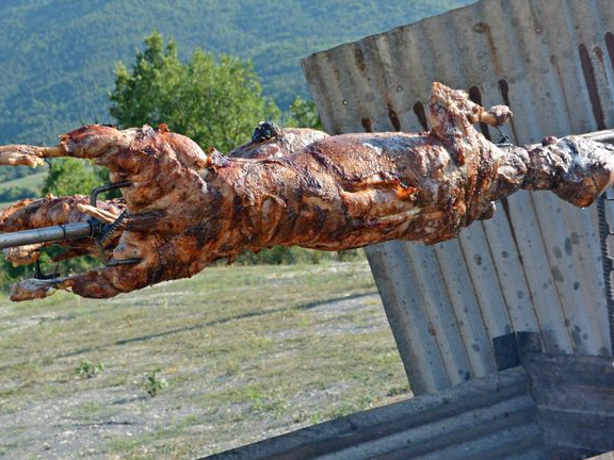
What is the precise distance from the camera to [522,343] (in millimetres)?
5798

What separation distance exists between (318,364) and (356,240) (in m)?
6.06

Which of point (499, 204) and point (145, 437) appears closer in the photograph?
point (499, 204)

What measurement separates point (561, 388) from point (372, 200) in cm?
216

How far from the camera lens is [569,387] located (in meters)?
5.46

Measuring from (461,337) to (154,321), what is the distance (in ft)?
29.1

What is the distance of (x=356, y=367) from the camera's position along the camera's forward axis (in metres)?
9.45

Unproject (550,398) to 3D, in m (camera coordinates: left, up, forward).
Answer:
(-1.34, -0.93, 5.49)

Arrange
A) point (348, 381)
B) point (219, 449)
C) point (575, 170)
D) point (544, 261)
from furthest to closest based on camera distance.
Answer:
point (348, 381) > point (219, 449) > point (544, 261) > point (575, 170)

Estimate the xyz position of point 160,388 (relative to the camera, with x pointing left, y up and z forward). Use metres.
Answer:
(1.44, -1.55, 9.74)

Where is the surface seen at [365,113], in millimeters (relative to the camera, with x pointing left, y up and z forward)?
(-347, 697, 5948)

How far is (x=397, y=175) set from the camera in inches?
160

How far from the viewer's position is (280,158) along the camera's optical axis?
383cm

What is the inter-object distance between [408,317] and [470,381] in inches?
34.2

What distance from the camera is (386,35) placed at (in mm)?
5822

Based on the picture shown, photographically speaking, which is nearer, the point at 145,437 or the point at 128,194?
the point at 128,194

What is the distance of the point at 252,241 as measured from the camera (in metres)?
3.66

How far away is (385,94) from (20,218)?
2.57m

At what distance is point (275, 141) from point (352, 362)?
5.93m

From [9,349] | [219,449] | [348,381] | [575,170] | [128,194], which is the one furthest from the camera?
[9,349]

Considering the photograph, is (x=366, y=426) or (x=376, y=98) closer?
(x=366, y=426)

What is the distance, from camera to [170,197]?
3.38 metres

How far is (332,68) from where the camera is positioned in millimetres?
5980
